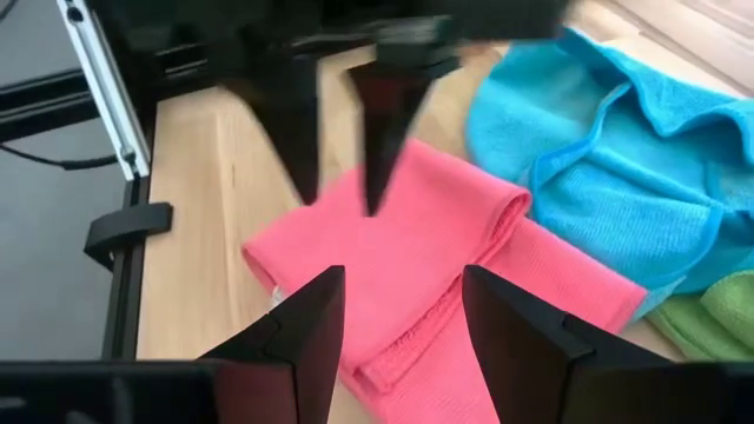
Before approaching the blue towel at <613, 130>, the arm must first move 6.4 inches to the right and 0.7 inches up.
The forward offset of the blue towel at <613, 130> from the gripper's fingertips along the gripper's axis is 7.2 inches.
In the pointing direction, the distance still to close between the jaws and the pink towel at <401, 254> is 4.0 inches.
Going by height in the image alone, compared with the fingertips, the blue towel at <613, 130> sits higher.
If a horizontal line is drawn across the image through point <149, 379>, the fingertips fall above it.
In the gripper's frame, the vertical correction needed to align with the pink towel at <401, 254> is 1.7 inches down.
